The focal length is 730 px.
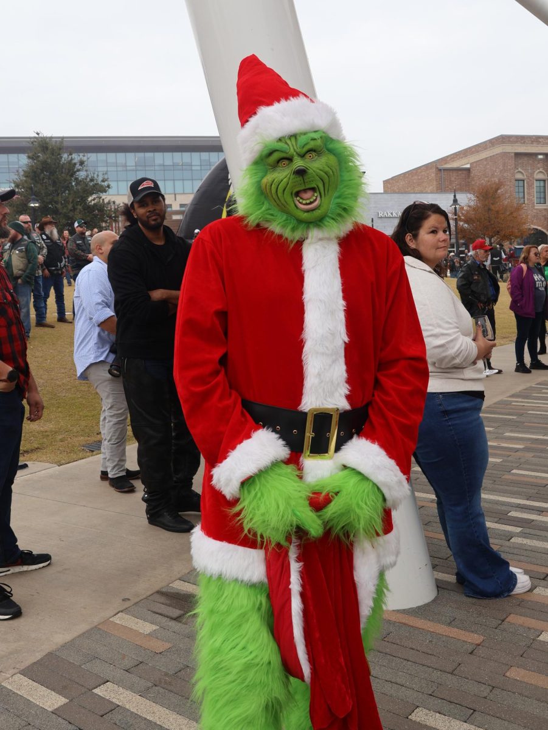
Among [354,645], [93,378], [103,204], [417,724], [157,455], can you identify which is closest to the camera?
[354,645]

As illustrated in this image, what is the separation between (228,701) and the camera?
2078mm

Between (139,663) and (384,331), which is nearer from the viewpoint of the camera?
(384,331)

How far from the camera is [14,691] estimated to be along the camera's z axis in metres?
2.98

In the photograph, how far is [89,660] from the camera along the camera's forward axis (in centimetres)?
322

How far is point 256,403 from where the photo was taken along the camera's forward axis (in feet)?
7.22

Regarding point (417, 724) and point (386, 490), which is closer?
point (386, 490)

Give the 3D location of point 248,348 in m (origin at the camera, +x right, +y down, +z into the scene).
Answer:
(-0.08, -0.05, 2.18)

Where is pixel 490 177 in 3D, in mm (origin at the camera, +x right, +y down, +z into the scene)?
(21149, -18267, 70938)

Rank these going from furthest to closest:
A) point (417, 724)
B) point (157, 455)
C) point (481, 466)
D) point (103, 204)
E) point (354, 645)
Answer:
1. point (103, 204)
2. point (157, 455)
3. point (481, 466)
4. point (417, 724)
5. point (354, 645)

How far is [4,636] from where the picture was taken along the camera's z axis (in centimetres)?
347

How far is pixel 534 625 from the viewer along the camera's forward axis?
3.44m

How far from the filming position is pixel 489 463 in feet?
21.0

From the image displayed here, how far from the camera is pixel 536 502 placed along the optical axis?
5234mm

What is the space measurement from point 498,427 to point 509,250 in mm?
33986

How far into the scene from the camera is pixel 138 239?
4785 millimetres

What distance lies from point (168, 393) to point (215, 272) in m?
2.85

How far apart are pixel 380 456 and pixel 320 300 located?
0.49 metres

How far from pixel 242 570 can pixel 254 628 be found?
0.16 meters

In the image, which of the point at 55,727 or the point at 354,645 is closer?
the point at 354,645

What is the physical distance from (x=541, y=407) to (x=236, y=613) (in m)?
7.42

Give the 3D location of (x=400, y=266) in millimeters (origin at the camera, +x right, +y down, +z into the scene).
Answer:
(416, -325, 2387)

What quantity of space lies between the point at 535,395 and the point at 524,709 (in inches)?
285
